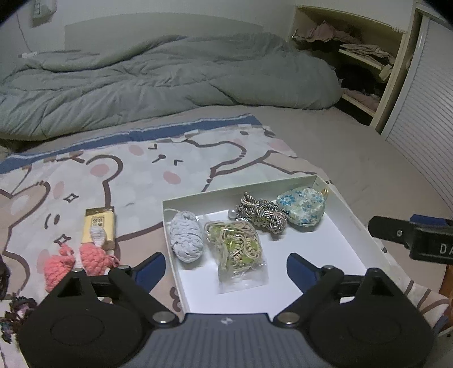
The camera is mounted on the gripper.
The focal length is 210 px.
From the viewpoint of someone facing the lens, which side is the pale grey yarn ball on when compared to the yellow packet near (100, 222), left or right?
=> left
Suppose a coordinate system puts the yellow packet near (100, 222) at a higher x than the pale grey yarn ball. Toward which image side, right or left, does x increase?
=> left
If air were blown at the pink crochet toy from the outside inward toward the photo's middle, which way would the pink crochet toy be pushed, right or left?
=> right
